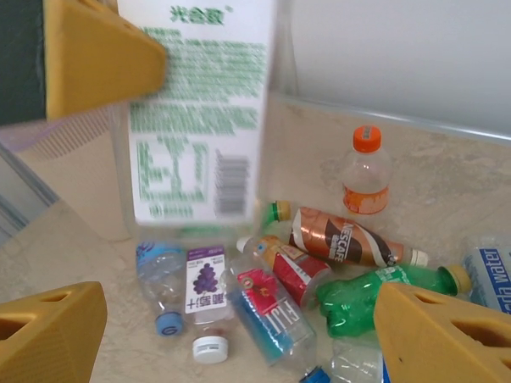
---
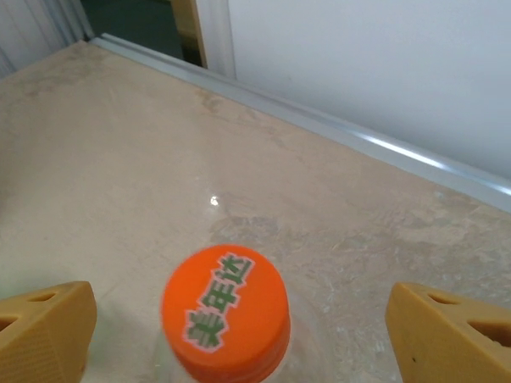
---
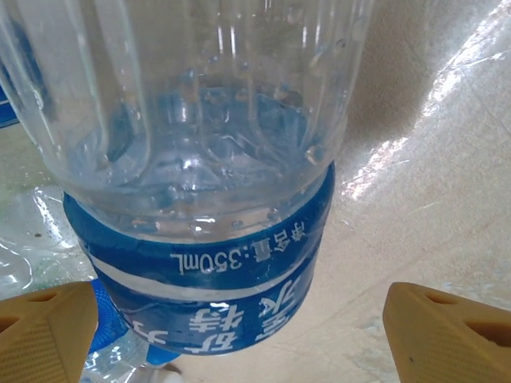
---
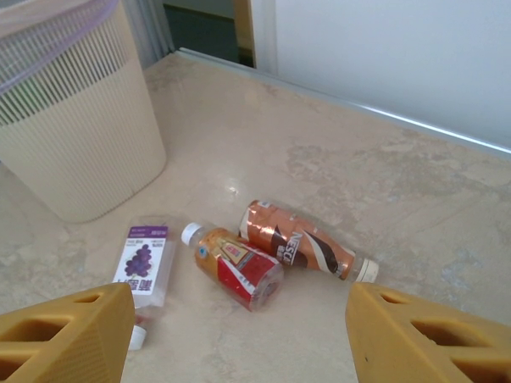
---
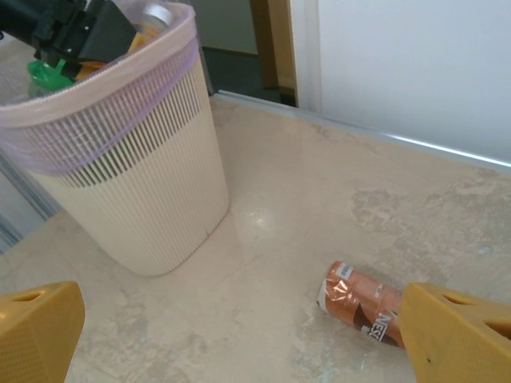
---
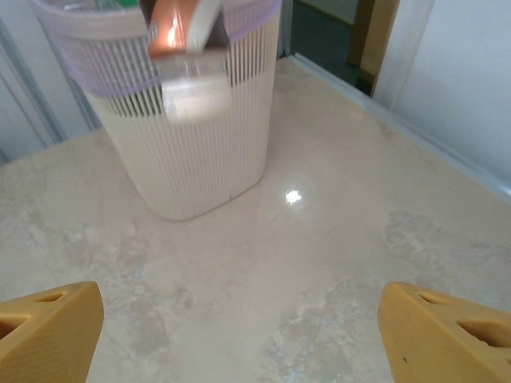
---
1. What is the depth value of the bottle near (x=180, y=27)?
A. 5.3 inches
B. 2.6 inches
A. 5.3 inches
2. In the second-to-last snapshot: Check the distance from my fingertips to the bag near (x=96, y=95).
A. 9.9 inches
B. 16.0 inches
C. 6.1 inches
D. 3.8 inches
A. 9.9 inches
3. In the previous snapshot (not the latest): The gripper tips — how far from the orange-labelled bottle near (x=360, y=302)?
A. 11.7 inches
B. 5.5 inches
A. 11.7 inches
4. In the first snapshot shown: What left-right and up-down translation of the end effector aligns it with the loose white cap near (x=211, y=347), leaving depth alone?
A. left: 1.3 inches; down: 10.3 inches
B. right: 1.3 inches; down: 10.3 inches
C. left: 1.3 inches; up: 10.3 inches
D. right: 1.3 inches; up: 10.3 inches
A. left: 1.3 inches; down: 10.3 inches
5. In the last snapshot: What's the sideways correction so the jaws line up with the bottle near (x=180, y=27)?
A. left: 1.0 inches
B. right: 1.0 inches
A. left: 1.0 inches
